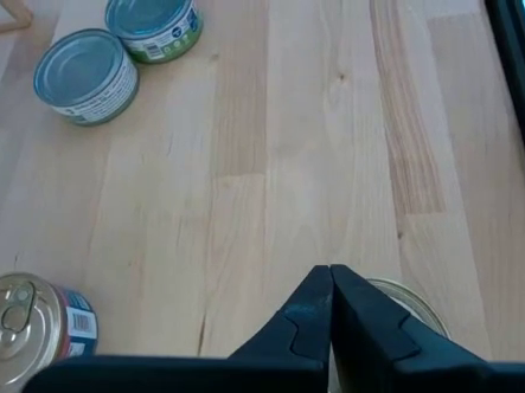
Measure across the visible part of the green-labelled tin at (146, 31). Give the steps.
Real size ~ 8.1 cm
Edges: (110, 31), (202, 31)
Size in pixels = 202 - 110 = 92 px
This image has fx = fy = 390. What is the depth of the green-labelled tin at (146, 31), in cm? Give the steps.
Distance from the camera = focal length * real size / size in pixels = 390 * 8.1 / 92 = 34.3 cm
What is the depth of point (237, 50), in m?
0.351
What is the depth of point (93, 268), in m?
0.293
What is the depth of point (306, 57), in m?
0.335
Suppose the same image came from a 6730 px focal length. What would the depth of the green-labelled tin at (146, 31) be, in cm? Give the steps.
Distance from the camera = focal length * real size / size in pixels = 6730 * 8.1 / 92 = 592.5 cm
